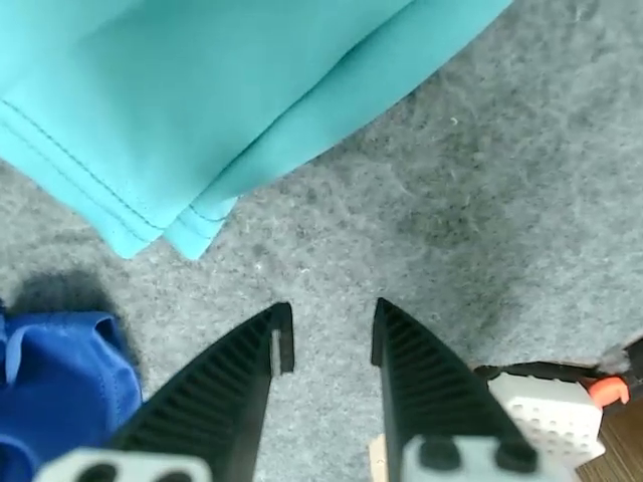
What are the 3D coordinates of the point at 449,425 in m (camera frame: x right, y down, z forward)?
(0.024, 0.034, 0.084)

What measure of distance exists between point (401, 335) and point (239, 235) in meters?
0.08

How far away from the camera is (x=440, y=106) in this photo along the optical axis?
148mm

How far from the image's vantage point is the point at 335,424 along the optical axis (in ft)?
0.75

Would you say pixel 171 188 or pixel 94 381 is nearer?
pixel 171 188

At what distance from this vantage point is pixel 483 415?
8.5cm

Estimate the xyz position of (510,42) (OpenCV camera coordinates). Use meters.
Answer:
(0.059, -0.061, 0.140)

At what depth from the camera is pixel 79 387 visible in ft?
0.59

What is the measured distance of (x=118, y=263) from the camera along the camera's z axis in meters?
0.17

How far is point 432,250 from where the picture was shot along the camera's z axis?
17.9cm

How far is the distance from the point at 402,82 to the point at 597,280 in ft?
0.46

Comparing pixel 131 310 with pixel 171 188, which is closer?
pixel 171 188

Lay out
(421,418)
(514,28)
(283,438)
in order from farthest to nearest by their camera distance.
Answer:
(283,438), (514,28), (421,418)

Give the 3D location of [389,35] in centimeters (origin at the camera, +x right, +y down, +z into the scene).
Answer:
(1.8, -5.3, 11.8)

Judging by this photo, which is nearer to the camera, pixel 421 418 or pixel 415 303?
pixel 421 418

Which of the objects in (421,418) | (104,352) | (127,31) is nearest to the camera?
(421,418)

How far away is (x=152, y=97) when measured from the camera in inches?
4.71

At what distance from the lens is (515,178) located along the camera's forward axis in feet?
0.55

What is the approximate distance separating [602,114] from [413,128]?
67 mm

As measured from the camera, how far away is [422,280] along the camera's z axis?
0.19 metres

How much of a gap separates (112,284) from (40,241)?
0.091 feet

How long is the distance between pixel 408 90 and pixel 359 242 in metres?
0.07

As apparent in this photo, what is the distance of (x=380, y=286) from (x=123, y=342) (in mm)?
106
